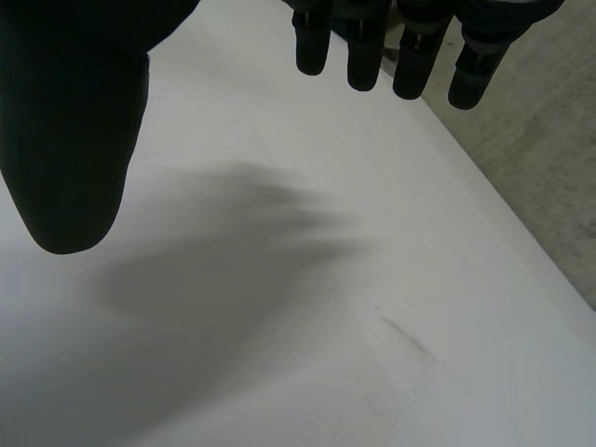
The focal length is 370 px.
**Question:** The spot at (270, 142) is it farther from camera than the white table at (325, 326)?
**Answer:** Yes.

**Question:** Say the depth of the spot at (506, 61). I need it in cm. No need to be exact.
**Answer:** 64 cm.

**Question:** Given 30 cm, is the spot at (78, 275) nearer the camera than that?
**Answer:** Yes.

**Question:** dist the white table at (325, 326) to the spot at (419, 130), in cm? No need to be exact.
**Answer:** 44 cm.

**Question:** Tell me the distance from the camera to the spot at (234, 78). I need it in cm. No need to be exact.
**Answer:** 29 cm.

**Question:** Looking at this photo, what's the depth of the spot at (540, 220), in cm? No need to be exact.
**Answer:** 61 cm.

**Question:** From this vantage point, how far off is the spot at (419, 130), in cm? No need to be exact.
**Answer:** 55 cm.

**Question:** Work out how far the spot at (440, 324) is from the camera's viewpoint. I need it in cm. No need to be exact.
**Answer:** 26 cm.

